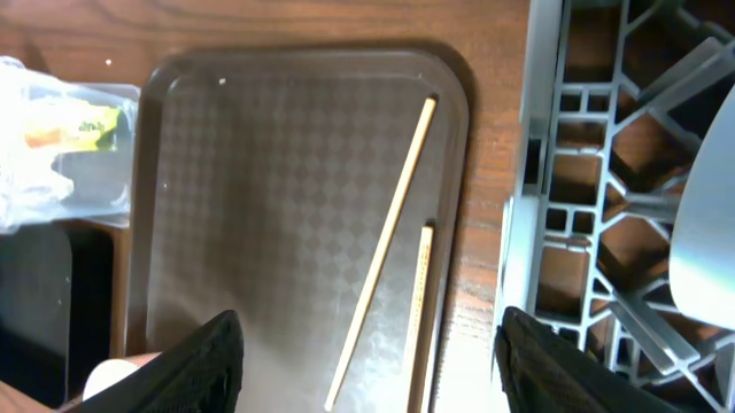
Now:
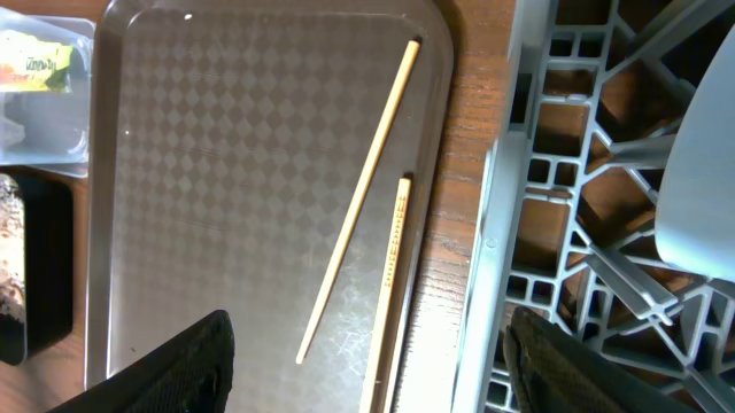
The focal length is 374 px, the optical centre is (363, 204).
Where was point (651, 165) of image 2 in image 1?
[666, 217]
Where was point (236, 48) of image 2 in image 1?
[265, 109]
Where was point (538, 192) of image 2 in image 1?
[556, 239]
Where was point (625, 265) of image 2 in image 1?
[646, 313]
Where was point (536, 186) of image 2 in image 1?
[555, 234]
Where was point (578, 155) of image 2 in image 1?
[594, 204]
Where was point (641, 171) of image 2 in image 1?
[658, 221]
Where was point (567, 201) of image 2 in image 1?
[587, 248]
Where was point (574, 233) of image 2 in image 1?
[596, 280]
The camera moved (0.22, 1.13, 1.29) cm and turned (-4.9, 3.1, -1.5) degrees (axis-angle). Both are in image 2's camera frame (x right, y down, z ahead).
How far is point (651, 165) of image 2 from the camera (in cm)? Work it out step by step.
Same point in image 1: (666, 217)
Lens distortion: small
Corrected for the turn = (666, 217) rotated by (4.9, -3.1, 1.5) degrees = (634, 192)
Disparity in y = 192 - 165 = 27 px
Pixels from centre = 192 - 204 = -12 px
Depth = (focal length * move down - pixels from centre * move ahead) / disparity = (374 * 1.13 - (-12) * 1.29) / 27 = (422.62 - (-15.48)) / 27 = 438.1 / 27 = 16.2 cm
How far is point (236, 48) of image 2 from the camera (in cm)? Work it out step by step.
Same point in image 1: (265, 109)
Lens distortion: small
Corrected for the turn = (265, 109) rotated by (4.9, -3.1, 1.5) degrees = (243, 69)
Disparity in y = 69 - 48 = 21 px
Pixels from centre = 69 - 204 = -135 px
Depth = (focal length * move down - pixels from centre * move ahead) / disparity = (374 * 1.13 - (-135) * 1.29) / 21 = (422.62 - (-174.15)) / 21 = 596.77 / 21 = 28.4 cm
